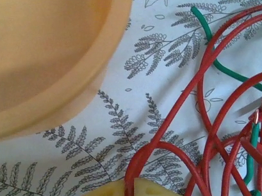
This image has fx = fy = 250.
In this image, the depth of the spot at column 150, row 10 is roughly 15 cm.
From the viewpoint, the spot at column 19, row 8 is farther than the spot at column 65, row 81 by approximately 8 cm.
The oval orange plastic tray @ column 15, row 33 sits 14 cm from the camera.
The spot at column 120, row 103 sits 13 cm from the camera.
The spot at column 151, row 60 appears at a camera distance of 14 cm.
